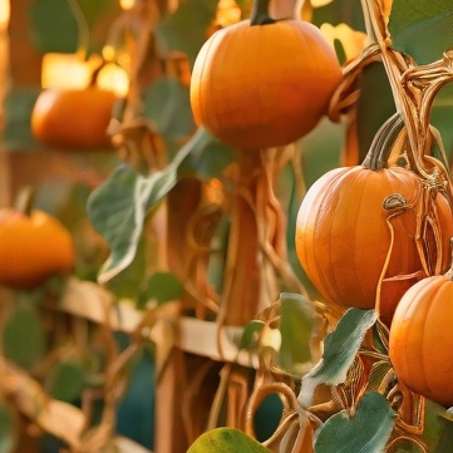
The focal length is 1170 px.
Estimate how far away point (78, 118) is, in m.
1.457
